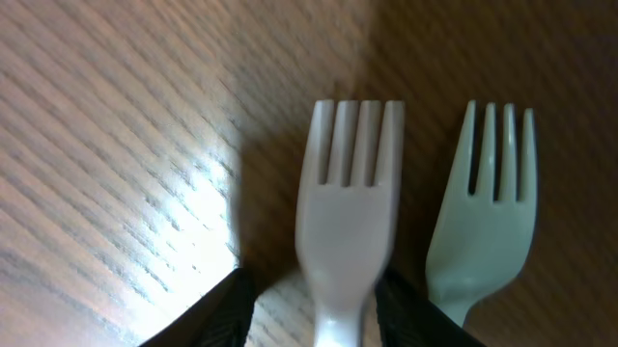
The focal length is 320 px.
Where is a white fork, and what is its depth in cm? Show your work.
Pixel: (349, 194)
Edge pixels: (297, 218), (393, 227)
Span in the image = √((393 - 297)² + (227 - 218)²) = 96 px
Physical span ≈ 2.5 cm
Depth = focal length × physical span / span in the image = 320 × 2.5 / 96 = 8.3 cm
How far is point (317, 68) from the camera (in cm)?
7.9
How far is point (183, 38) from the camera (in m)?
0.078
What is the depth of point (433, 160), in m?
0.085
